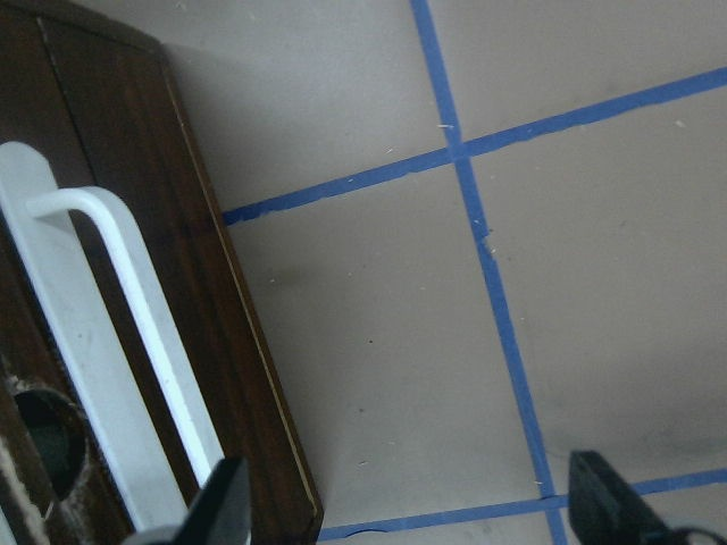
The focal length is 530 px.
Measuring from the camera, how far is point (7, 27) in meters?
0.20

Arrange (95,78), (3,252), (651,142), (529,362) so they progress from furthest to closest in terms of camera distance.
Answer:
(529,362), (651,142), (95,78), (3,252)

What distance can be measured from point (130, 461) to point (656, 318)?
29.5cm

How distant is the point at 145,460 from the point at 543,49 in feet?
0.95

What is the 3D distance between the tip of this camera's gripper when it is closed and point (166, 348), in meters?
0.10

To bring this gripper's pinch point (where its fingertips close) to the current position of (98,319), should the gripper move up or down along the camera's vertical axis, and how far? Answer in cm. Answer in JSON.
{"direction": "up", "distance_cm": 4.0}

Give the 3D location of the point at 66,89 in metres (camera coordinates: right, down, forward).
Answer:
(-0.130, -0.081, 0.228)

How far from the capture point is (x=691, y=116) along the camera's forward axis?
0.29 metres

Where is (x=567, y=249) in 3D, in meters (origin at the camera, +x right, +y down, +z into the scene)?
(0.123, -0.015, 0.320)

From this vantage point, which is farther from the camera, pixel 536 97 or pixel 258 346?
pixel 258 346

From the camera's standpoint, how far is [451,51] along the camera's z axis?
1.006ft

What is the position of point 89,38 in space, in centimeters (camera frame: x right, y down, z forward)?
(-13.4, -11.5, 25.5)

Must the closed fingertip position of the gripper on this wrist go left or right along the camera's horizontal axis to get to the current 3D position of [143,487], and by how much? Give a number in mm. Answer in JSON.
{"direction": "left", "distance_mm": 98}

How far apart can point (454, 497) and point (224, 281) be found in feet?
0.71

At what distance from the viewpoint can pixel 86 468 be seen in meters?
0.19

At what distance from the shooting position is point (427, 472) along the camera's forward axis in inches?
14.39

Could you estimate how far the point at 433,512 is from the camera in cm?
37.1

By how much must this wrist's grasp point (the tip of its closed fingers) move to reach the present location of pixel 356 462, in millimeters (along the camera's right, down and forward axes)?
(-19, 75, 212)

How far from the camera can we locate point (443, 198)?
1.065ft

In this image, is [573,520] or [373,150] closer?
[573,520]

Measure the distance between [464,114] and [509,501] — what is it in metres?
0.26

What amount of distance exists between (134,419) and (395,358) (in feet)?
0.60

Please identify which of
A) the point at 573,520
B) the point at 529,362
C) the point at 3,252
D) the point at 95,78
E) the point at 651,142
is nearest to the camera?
the point at 573,520

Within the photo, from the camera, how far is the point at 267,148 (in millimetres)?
335

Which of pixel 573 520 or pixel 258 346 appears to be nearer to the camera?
pixel 573 520

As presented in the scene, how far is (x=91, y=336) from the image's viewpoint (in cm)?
19.8

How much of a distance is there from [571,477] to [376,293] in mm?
211
